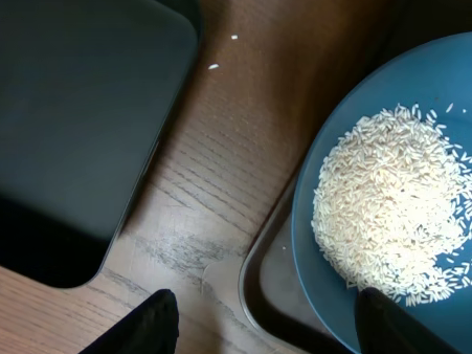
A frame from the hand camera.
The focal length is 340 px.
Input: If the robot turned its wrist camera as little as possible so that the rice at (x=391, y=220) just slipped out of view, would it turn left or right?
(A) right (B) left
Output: (B)
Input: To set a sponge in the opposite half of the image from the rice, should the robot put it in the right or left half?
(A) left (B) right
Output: (A)
